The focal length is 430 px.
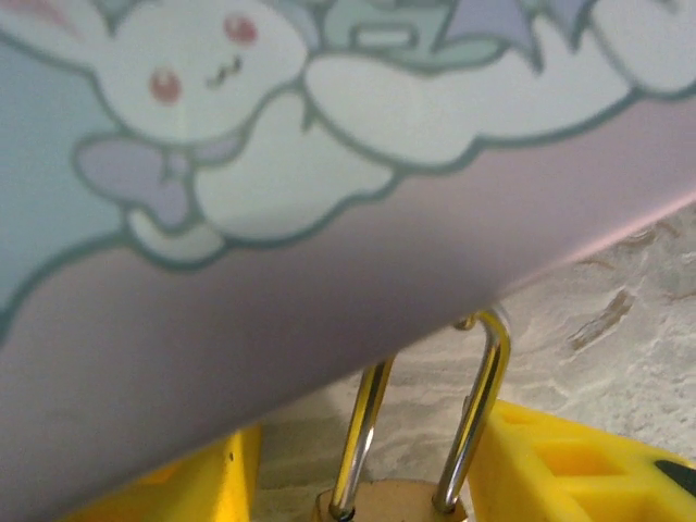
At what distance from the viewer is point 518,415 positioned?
0.259 ft

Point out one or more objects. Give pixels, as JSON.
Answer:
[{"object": "brass padlock", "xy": [394, 507]}]

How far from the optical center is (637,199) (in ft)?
0.11

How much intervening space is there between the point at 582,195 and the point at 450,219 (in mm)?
11

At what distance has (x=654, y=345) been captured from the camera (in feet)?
0.39

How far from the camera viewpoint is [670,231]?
0.12 meters

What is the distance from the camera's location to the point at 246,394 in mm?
31

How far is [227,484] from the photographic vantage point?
0.07 metres

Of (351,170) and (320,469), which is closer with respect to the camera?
(351,170)

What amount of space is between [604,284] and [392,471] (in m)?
0.08

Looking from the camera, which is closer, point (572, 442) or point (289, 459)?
point (572, 442)

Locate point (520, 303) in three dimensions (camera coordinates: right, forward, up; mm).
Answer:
(44, 112, -11)

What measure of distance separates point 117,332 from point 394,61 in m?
0.03

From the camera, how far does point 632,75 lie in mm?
35

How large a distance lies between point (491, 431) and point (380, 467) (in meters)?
0.04

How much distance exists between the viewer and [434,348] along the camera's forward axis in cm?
10.6

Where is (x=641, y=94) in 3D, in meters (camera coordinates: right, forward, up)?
(0.024, 0.035, 0.014)
